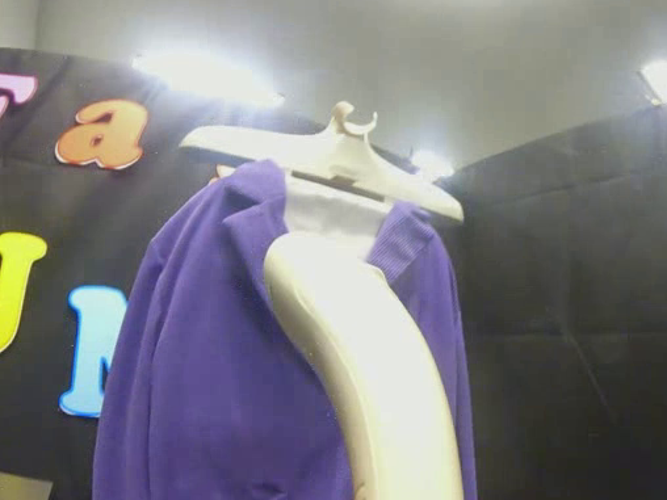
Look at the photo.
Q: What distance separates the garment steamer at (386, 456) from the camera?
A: about 0.101 m
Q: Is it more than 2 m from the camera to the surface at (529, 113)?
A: yes
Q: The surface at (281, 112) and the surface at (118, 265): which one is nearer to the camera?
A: the surface at (118, 265)
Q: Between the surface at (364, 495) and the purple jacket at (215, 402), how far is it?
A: about 0.284 m
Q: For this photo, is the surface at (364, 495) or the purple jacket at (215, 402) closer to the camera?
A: the surface at (364, 495)
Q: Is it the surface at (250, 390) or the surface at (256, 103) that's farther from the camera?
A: the surface at (256, 103)
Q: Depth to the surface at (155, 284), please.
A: about 0.390 m
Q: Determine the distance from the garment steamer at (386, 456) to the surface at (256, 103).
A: about 1.282 m
